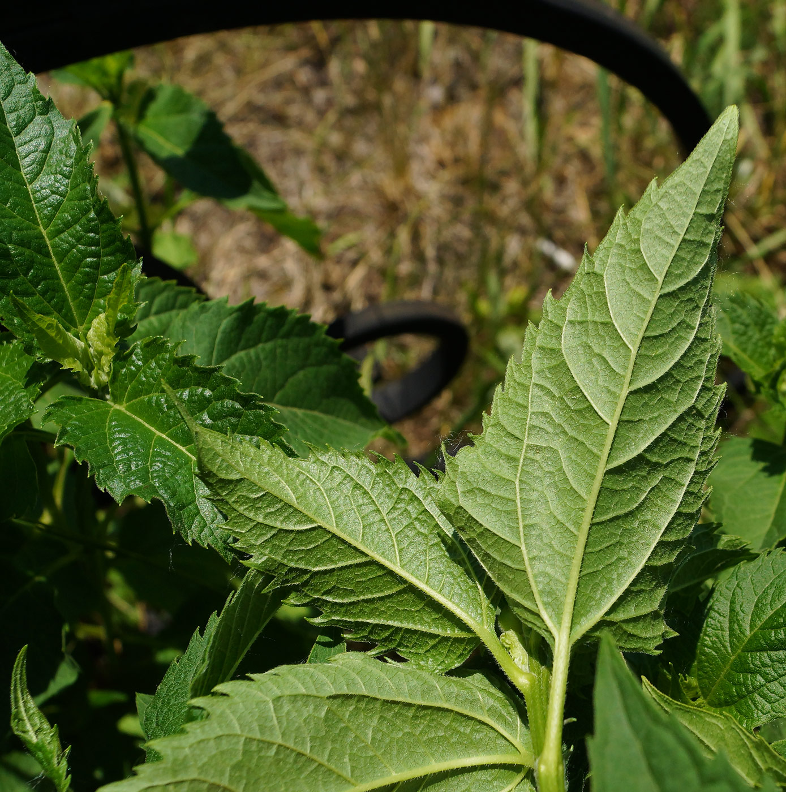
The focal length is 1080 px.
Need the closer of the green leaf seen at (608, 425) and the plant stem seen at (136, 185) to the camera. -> green leaf
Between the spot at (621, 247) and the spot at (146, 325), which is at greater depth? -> spot at (146, 325)
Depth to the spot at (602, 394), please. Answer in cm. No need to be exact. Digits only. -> 21
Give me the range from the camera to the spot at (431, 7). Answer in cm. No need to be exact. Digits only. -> 29
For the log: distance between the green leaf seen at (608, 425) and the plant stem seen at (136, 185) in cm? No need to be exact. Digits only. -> 21
